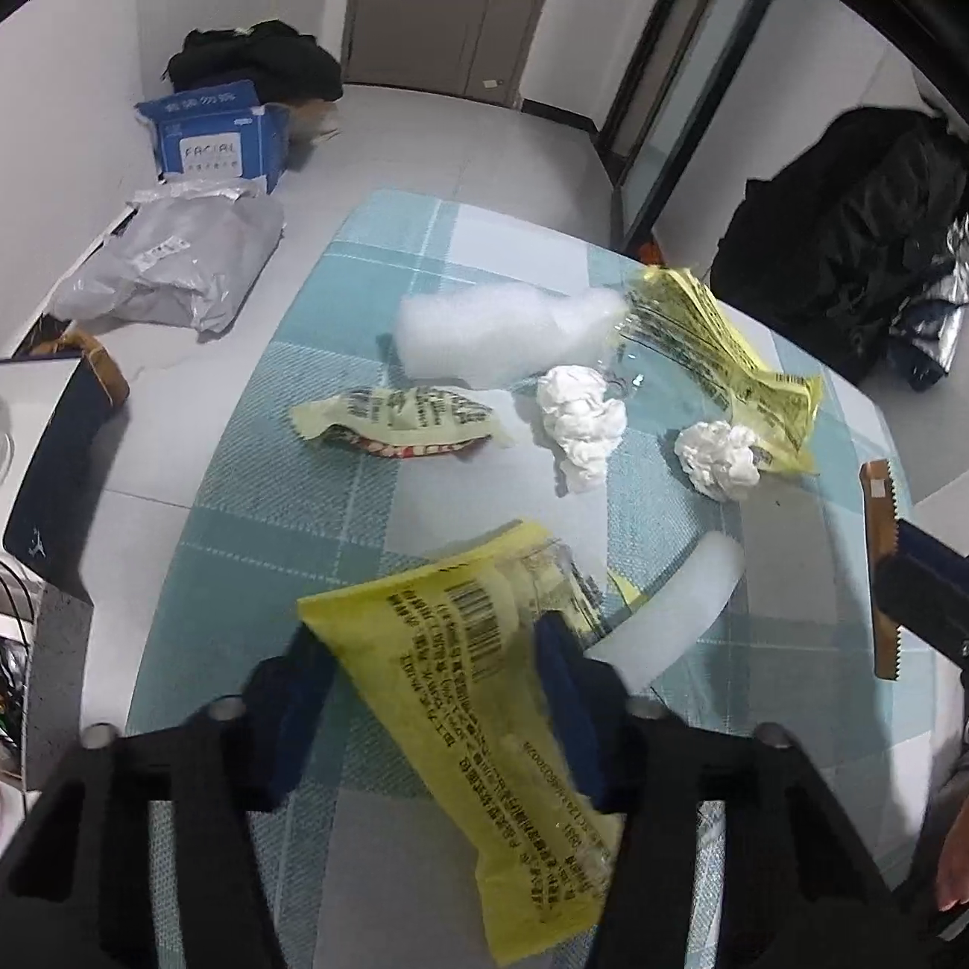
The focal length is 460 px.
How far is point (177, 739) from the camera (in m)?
0.067
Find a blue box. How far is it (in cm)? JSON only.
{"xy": [200, 146], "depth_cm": 71.1}
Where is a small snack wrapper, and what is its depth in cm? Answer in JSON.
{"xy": [386, 422], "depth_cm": 14.2}
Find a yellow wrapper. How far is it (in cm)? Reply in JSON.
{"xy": [435, 644], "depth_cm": 11.1}
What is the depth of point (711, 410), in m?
0.190
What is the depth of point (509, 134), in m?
1.330
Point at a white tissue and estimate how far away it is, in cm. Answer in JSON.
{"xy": [713, 452], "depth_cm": 15.3}
